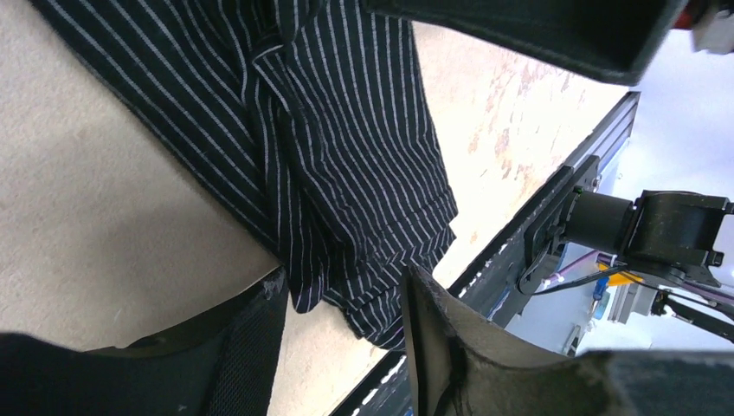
- the cloth at (x=271, y=86) approach depth from the fingertips (inches): 1.1
- the cloth at (x=271, y=86) horizontal side vs hand: left
